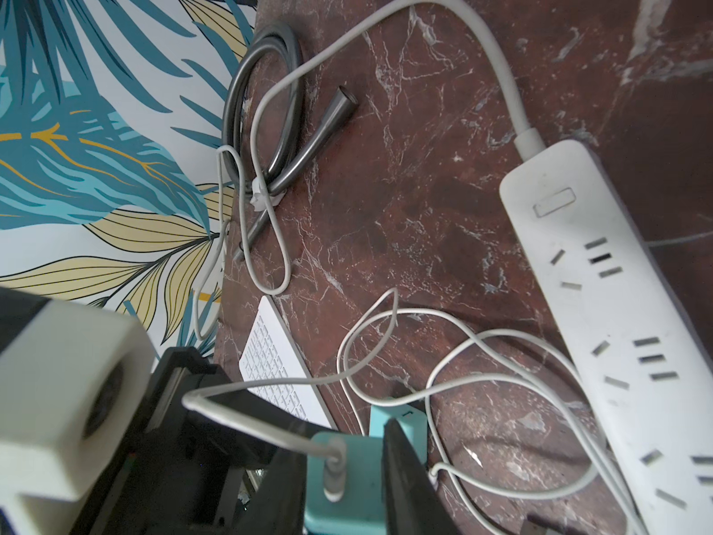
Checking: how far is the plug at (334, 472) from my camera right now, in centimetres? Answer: 10.0 centimetres.
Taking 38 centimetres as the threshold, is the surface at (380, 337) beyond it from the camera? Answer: No.
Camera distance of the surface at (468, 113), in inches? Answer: 8.1 inches.
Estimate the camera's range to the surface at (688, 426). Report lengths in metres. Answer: 0.122 metres.
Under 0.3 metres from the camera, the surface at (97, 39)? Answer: No.
